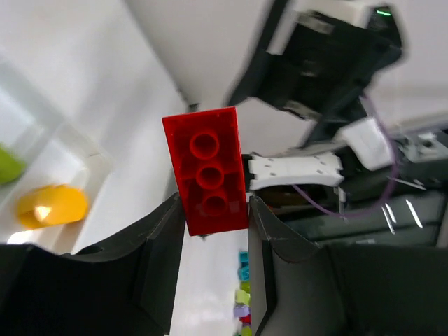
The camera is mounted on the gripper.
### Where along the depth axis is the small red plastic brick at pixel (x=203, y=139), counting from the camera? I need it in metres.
About 0.127 metres from the camera.

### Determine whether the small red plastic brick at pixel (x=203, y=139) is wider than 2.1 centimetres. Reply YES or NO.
YES.

